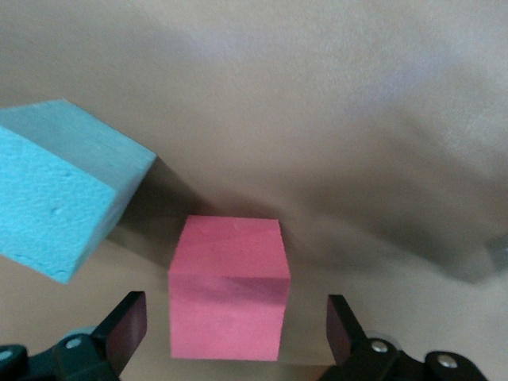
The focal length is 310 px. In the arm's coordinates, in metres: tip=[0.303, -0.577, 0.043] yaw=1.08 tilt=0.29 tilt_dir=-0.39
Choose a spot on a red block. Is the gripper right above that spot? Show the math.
Red block: pixel (228, 288)
Spot straight below the gripper: (237, 310)
Error right in the picture ≈ -0.003 m
Error up in the picture ≈ 0.020 m
Picture right, in the arm's axes = (cos(yaw), sin(yaw)) = (cos(1.08), sin(1.08)) = (0.471, 0.882)
Picture up, in the arm's axes = (-sin(yaw), cos(yaw)) = (-0.882, 0.471)
Move = error right * picture right + error up * picture up = -0.003 * (0.471, 0.882) + 0.020 * (-0.882, 0.471) = (-0.019, 0.007) m
New position = tip + move = (0.303, -0.577) + (-0.019, 0.007) = (0.284, -0.570) m
Distance to move = sqrt((-0.019)^2 + 0.007^2) = 0.02025 m
Lined up (within 0.02 m)? 0.02025 >= 0.02, so no
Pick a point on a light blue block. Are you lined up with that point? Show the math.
Light blue block: pixel (55, 194)
Spot straight below the gripper: (237, 310)
Error right in the picture ≈ -0.072 m
Error up in the picture ≈ 0.073 m
Picture right, in the arm's axes = (cos(yaw), sin(yaw)) = (cos(1.08), sin(1.08)) = (0.471, 0.882)
Picture up, in the arm's axes = (-sin(yaw), cos(yaw)) = (-0.882, 0.471)
Move = error right * picture right + error up * picture up = -0.072 * (0.471, 0.882) + 0.073 * (-0.882, 0.471) = (-0.098, -0.029) m
New position = tip + move = (0.303, -0.577) + (-0.098, -0.029) = (0.205, -0.606) m
Distance to move = sqrt((-0.098)^2 + (-0.029)^2) = 0.102 m
Lined up (within 0.02 m)? 0.102 >= 0.02, so no
